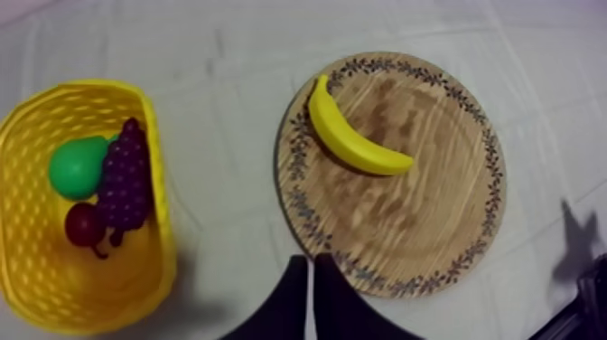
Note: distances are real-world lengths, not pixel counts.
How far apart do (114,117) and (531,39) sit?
0.651 meters

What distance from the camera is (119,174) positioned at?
1.002ft

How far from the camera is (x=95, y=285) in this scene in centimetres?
30.9

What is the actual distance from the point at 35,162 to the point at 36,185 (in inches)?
1.01

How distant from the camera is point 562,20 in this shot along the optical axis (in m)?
0.519

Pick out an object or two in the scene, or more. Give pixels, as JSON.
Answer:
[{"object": "small red fruit", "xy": [84, 223]}, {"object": "pear", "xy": [76, 167]}]

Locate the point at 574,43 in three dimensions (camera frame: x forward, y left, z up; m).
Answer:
(0.508, -0.545, 0.259)

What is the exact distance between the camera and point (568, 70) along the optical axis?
485 millimetres

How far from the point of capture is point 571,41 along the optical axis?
0.508m

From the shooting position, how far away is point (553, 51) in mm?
491

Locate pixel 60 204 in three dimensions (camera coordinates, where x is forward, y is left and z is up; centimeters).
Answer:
(32.1, 27.1, -3.6)

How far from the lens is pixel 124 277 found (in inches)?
12.52

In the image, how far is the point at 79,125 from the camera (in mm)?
320
